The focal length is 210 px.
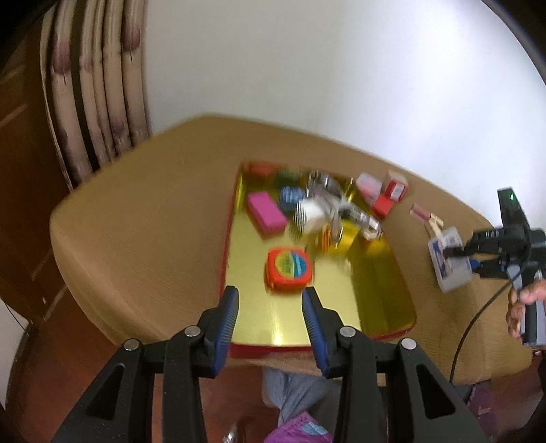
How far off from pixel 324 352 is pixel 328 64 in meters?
0.641

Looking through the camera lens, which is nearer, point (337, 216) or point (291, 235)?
point (337, 216)

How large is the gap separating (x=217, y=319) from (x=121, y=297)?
0.177 m

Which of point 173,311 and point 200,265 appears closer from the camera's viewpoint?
point 173,311

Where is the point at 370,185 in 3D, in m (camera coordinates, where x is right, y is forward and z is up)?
(0.197, 0.366, 0.095)

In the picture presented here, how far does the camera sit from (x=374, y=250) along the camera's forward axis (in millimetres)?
237

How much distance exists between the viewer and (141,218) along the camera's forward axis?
261mm

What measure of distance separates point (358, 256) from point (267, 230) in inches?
4.91

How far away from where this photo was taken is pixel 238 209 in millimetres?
286

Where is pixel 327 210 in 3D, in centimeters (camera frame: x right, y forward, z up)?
(7.0, 24.7, 2.8)

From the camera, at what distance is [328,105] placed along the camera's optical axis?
20.16 inches

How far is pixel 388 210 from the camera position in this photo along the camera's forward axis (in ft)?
1.091

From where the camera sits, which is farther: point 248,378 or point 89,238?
point 248,378

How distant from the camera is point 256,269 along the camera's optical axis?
230mm

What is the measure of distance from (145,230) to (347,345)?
0.888ft

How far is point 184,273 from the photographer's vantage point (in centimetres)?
21.5

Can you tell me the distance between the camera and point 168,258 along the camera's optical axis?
0.739 ft

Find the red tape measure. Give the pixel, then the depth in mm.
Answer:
[289,271], 208 mm
